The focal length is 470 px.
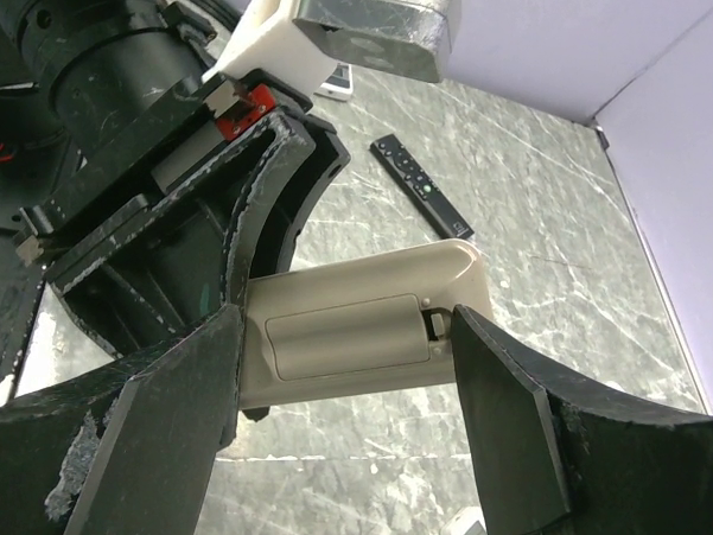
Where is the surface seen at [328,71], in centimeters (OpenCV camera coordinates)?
(-1.0, -7.0, 16.5)

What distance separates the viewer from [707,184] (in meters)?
0.629

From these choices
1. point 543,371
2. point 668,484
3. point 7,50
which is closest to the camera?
point 668,484

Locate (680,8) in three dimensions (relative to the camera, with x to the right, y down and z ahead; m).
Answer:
(0.456, -0.364, 0.642)

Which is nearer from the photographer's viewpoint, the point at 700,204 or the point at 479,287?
the point at 479,287

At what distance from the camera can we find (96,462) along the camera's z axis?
0.236 feet

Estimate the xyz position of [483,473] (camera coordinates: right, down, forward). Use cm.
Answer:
(3.0, 4.9, 11.1)

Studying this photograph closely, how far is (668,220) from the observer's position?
677 mm

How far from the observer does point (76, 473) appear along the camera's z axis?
67 mm

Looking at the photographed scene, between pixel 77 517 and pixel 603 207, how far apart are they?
74.7 cm

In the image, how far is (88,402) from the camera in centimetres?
7.5

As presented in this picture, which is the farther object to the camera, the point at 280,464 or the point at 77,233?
the point at 280,464

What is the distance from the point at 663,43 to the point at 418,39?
30.69 inches

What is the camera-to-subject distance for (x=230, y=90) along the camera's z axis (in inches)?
5.12

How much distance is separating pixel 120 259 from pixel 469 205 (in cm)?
46.9

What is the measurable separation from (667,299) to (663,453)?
2.366 ft

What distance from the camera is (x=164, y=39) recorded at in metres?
0.159

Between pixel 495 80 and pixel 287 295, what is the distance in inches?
27.06

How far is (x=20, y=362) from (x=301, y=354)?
0.840ft

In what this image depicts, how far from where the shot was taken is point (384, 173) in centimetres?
52.9

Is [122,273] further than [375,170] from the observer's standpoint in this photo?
No

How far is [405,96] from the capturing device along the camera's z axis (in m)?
0.609

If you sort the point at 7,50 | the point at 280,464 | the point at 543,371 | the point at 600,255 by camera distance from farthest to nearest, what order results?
1. the point at 600,255
2. the point at 280,464
3. the point at 7,50
4. the point at 543,371
